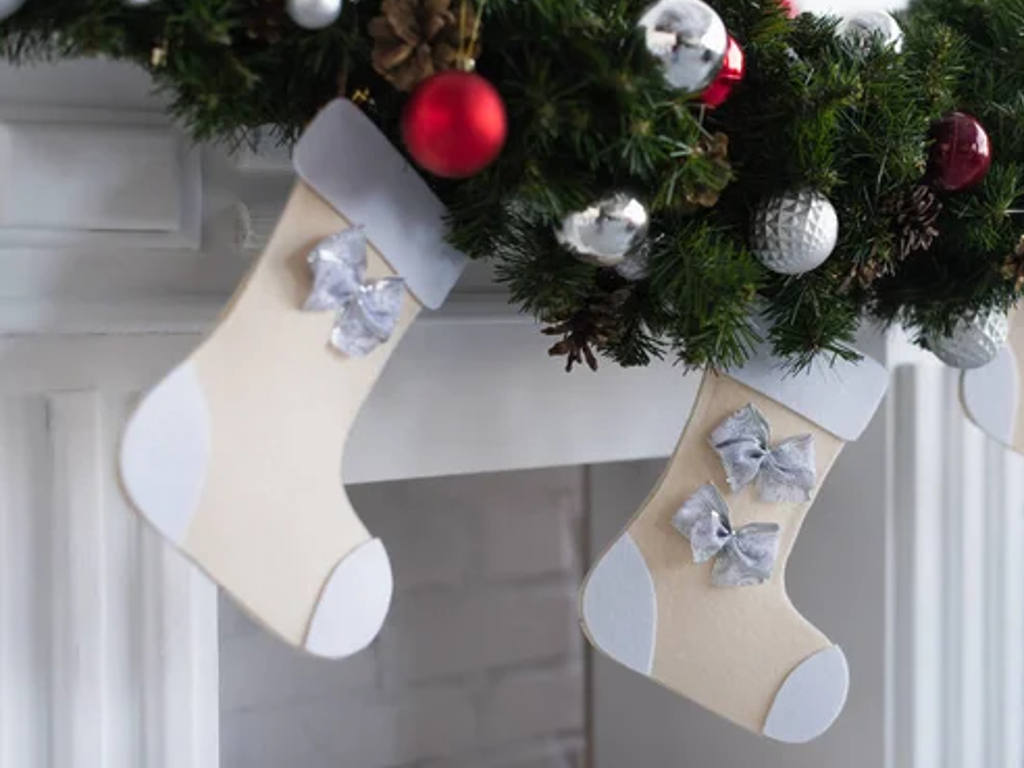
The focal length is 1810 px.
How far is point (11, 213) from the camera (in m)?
1.112
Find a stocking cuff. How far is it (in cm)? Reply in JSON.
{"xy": [381, 198], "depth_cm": 107.7}
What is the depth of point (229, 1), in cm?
99.1
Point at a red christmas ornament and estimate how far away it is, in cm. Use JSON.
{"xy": [454, 123], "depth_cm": 99.7}
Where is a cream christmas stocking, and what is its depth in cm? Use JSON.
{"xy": [296, 396], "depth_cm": 105.7}
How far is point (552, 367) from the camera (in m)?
1.366
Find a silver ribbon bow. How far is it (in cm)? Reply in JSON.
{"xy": [352, 294], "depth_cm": 106.5}
